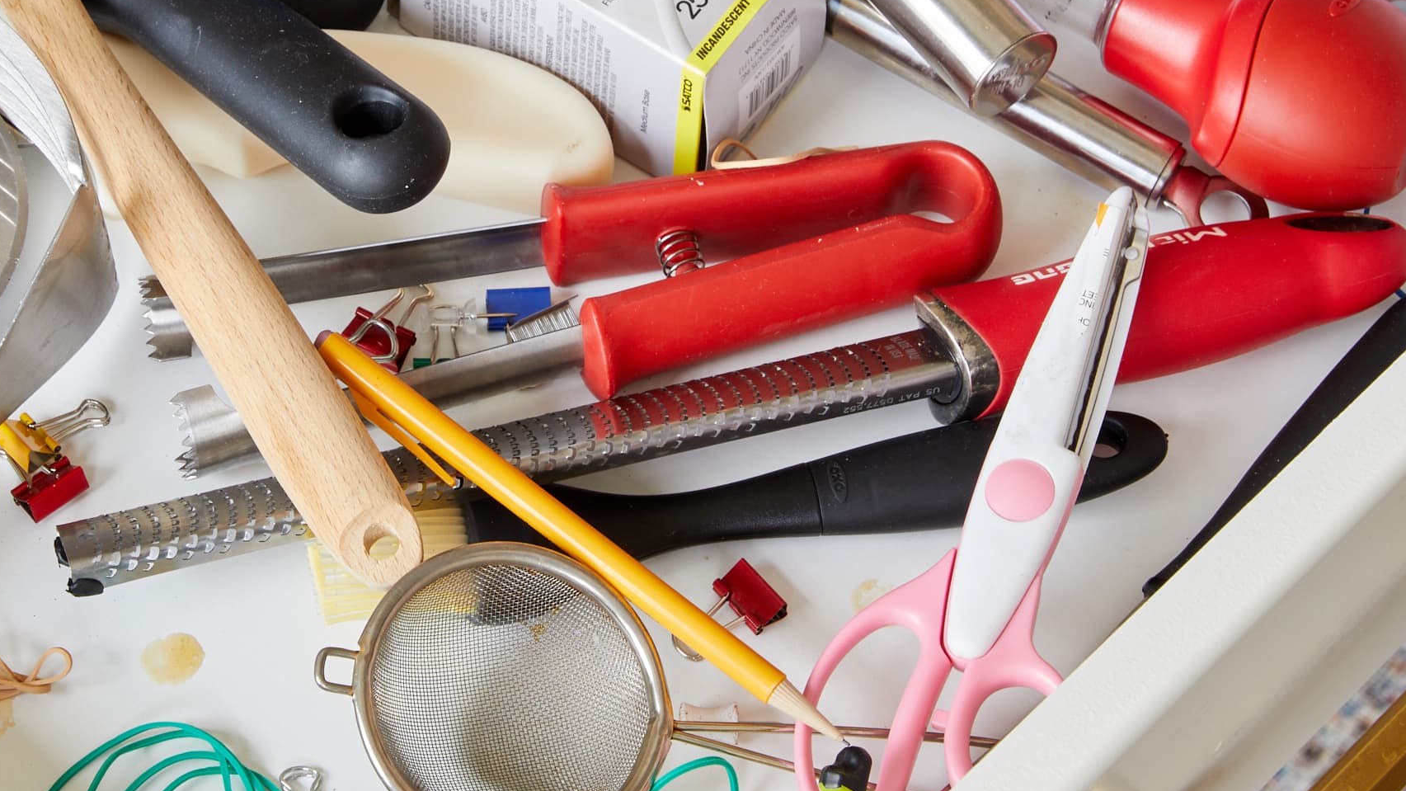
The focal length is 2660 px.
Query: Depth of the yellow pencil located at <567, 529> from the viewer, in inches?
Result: approximately 26.8 inches
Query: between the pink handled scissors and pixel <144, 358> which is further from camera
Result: pixel <144, 358>
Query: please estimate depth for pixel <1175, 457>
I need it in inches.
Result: approximately 28.7 inches
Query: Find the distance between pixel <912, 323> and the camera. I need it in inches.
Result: approximately 29.8 inches
